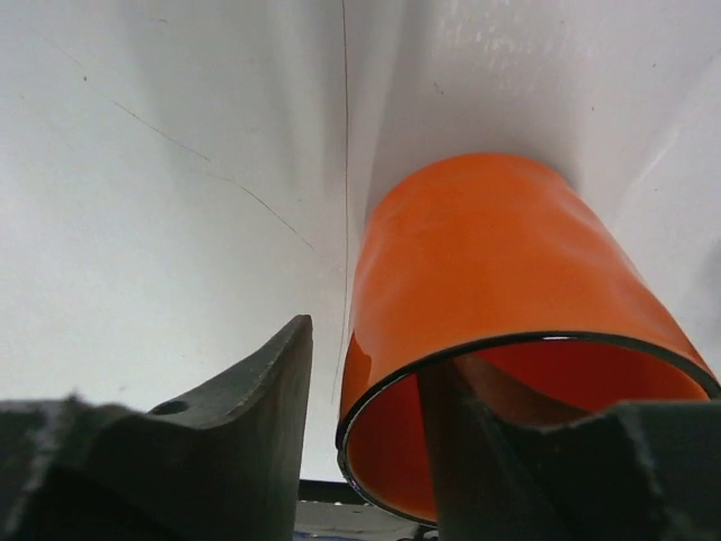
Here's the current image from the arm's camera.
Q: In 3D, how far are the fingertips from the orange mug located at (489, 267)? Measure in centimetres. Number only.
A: 6.6
